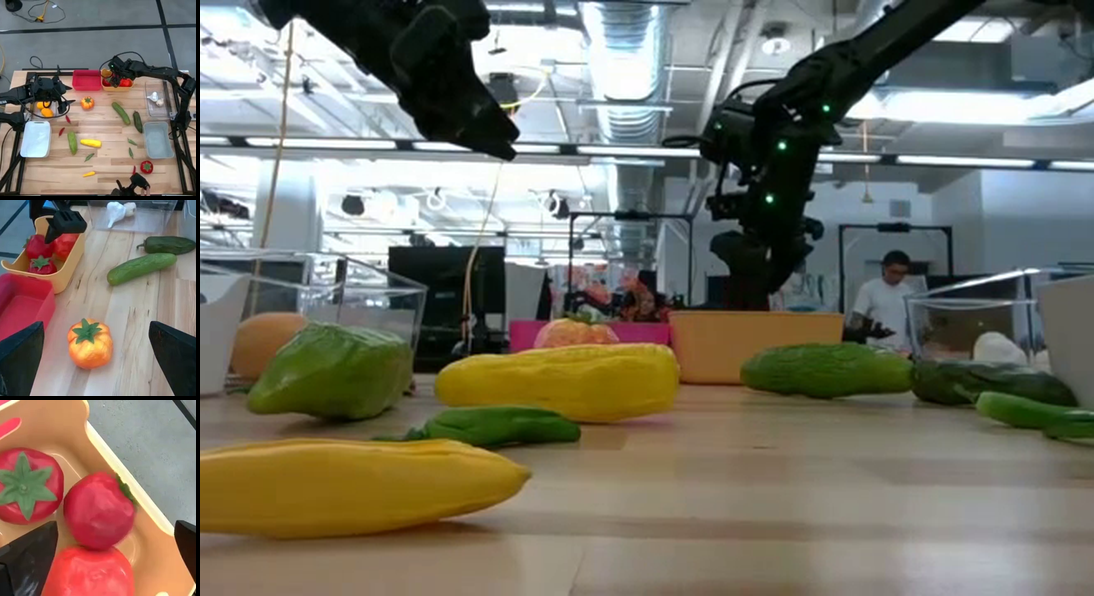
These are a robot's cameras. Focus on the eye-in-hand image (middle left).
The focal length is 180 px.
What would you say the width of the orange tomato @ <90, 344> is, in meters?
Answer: Something like 0.069m.
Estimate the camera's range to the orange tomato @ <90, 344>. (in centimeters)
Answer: The camera is 26.1cm from the orange tomato @ <90, 344>.
